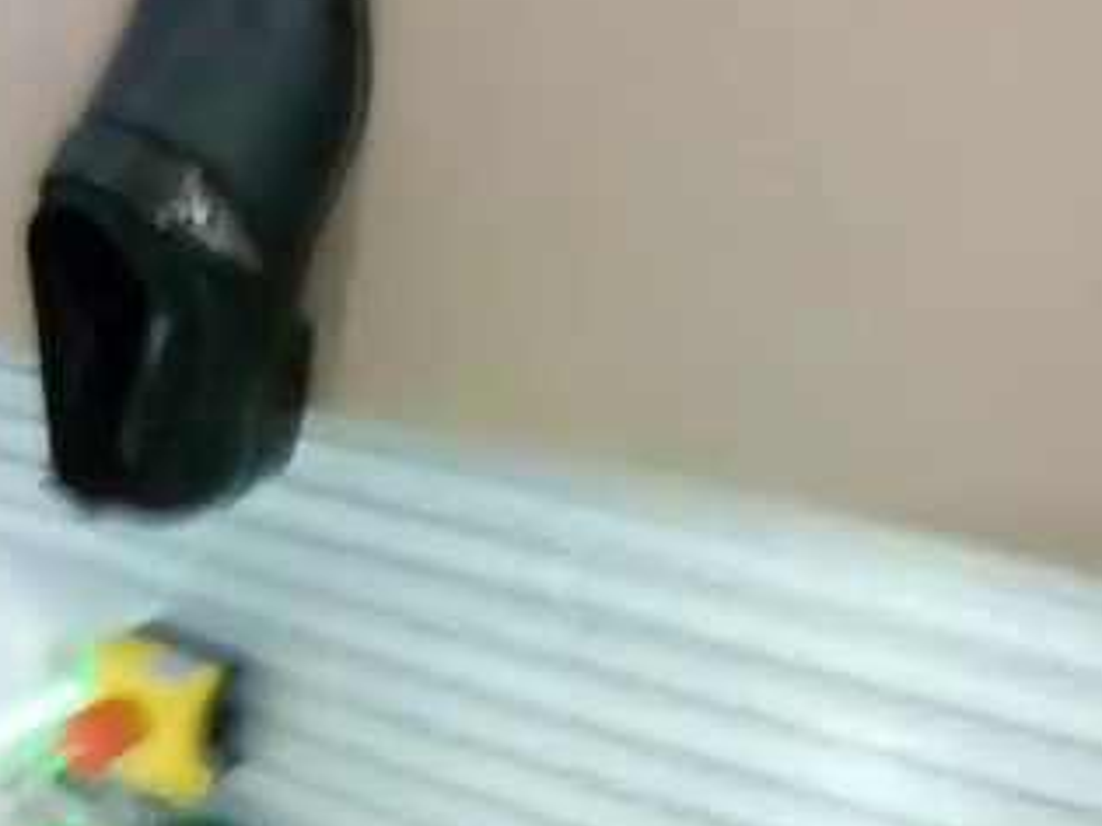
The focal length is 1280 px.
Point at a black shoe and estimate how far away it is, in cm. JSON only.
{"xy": [197, 180], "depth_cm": 41.0}
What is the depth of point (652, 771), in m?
0.615
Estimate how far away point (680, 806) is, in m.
0.612
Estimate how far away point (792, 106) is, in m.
0.369
